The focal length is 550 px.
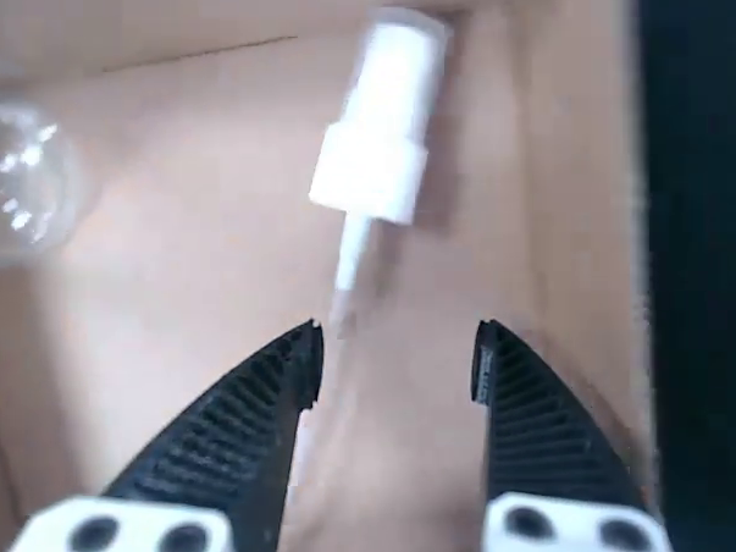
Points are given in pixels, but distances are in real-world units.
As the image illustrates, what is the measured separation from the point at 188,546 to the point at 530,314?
0.093m

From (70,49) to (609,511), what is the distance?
13.4cm

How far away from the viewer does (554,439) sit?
9.4 centimetres

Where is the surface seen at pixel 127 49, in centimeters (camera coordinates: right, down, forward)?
(-5.3, -5.0, 12.2)

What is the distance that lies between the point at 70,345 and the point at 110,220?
0.117 ft

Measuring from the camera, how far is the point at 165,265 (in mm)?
140

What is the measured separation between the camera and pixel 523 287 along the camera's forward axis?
13.7cm

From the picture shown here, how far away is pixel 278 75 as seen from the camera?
0.422 feet

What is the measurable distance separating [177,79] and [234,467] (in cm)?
9.0

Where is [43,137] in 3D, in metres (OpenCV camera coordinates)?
(-0.079, -0.034, 0.135)

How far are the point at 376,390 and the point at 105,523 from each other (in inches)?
3.06

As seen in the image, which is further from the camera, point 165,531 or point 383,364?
point 383,364

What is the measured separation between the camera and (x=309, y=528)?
15.4 cm

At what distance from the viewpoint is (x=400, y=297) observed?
13.9 cm

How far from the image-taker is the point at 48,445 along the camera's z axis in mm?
153

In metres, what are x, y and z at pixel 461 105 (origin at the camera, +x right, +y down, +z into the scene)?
(0.022, -0.040, 0.129)

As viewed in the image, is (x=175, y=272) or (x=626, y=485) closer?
(x=626, y=485)

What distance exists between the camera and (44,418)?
15.1cm

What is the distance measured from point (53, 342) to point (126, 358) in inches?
0.77

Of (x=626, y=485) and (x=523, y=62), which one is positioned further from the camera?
(x=523, y=62)

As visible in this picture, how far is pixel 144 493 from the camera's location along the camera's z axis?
85 millimetres
